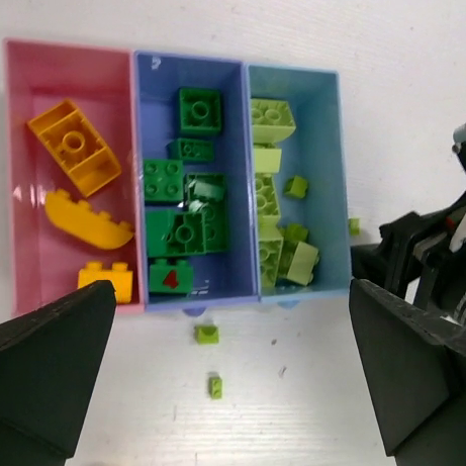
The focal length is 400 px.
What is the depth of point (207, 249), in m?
0.315
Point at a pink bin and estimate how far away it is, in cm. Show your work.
Location: (47, 73)
Edges: (70, 46), (77, 279)
Size in pixels = sqrt((77 - 70)^2 + (279 - 46)^2) = 233 px
Physical size ≈ 15.9 cm
Depth = focal length * physical size / size in pixels = 400 * 15.9 / 233 = 27.3 cm
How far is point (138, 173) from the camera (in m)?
0.248
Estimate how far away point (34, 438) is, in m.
0.095
